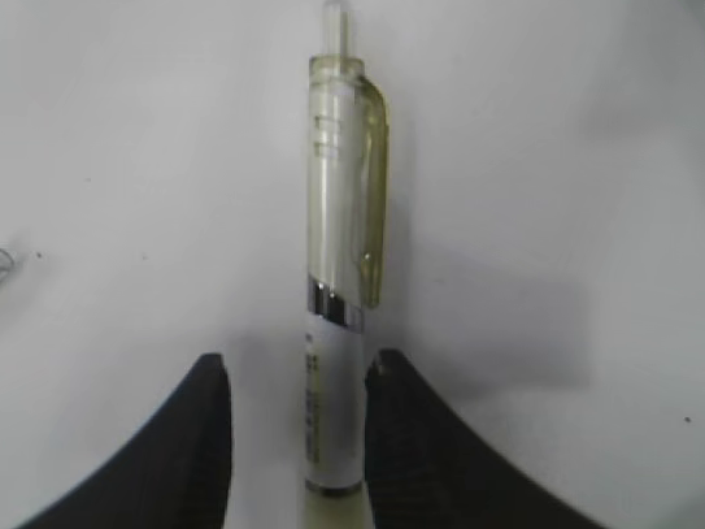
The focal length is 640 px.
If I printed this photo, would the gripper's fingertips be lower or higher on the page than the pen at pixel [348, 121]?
lower
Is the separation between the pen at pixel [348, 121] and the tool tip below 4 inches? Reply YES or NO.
YES
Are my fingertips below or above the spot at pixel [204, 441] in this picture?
above
